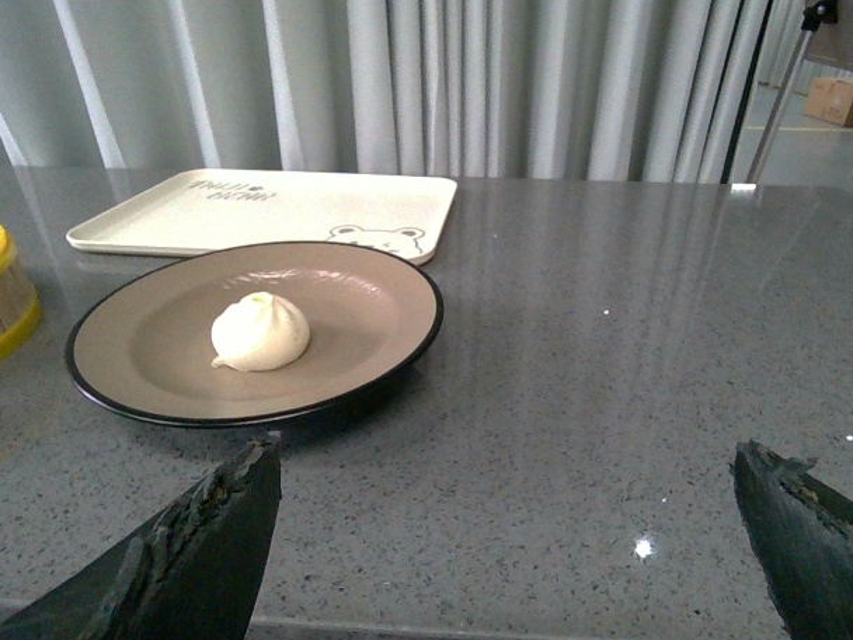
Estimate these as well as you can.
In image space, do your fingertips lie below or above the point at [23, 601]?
above

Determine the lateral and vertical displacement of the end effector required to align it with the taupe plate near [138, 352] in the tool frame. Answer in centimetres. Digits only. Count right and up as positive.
(-19.7, -11.0)

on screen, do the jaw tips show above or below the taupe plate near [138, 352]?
below

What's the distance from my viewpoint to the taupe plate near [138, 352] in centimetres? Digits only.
33.5

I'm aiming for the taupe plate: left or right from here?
left

